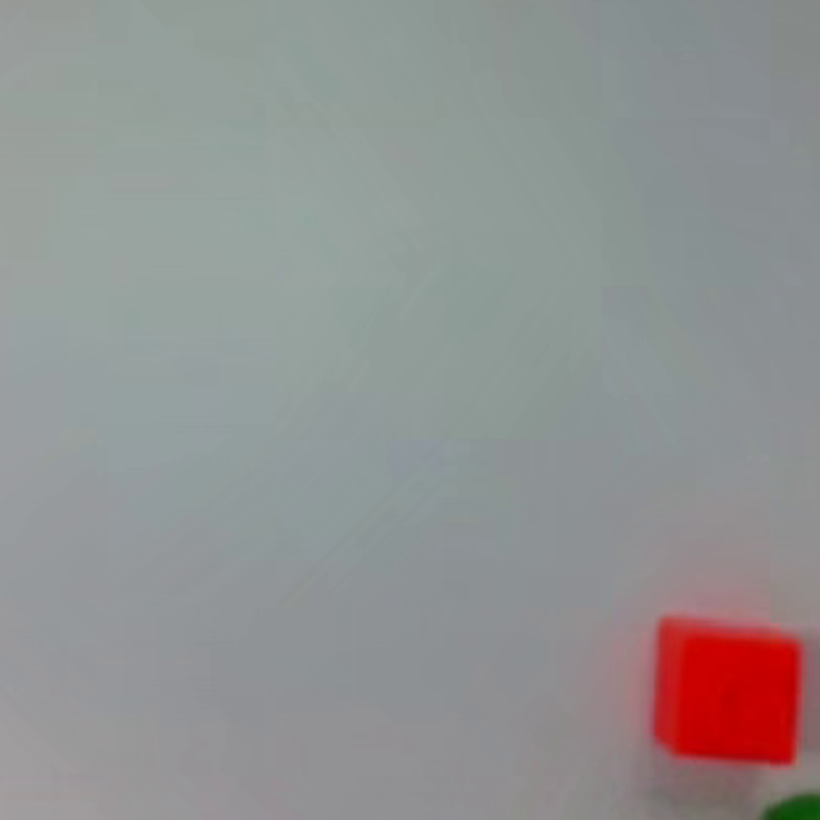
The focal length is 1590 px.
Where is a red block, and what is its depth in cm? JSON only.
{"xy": [729, 679], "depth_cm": 20.1}
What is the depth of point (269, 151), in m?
0.212
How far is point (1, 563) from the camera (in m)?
0.208
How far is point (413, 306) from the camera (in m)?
0.212
